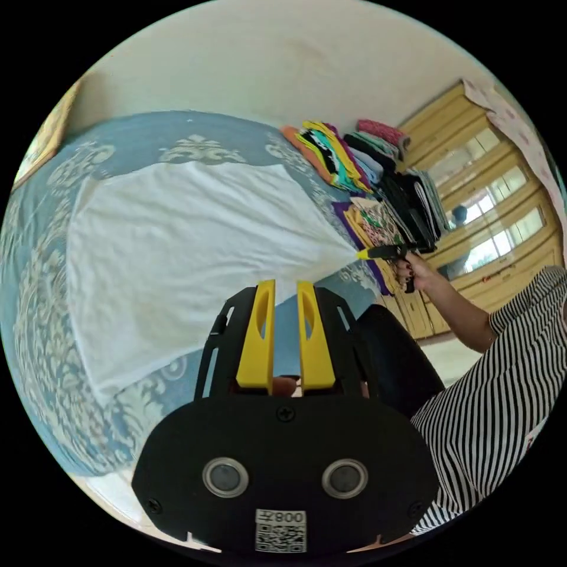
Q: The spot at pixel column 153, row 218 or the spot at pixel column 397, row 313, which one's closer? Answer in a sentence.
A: Weighing the spot at pixel column 397, row 313 against the spot at pixel column 153, row 218 for camera distance, the nearer is the spot at pixel column 153, row 218.
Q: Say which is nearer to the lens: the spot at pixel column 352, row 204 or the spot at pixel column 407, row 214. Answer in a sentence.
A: Of the spot at pixel column 352, row 204 and the spot at pixel column 407, row 214, nearest the camera position is the spot at pixel column 352, row 204.
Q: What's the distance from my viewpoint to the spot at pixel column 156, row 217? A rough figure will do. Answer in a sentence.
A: Looking through the camera, the spot at pixel column 156, row 217 is about 0.28 meters away.
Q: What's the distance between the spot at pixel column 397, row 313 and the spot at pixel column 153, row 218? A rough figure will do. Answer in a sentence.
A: Between the spot at pixel column 397, row 313 and the spot at pixel column 153, row 218, the distance is 2.47 meters.
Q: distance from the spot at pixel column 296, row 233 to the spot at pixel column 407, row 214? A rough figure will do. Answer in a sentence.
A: Measured point to point, the spot at pixel column 296, row 233 and the spot at pixel column 407, row 214 are 0.96 meters apart.
